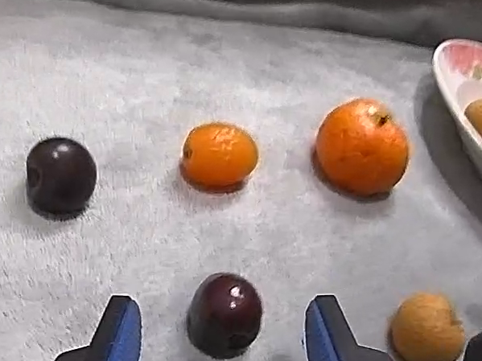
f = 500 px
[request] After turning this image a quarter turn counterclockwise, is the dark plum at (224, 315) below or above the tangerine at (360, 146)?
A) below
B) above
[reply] A
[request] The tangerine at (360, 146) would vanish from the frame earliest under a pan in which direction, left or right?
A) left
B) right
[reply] A
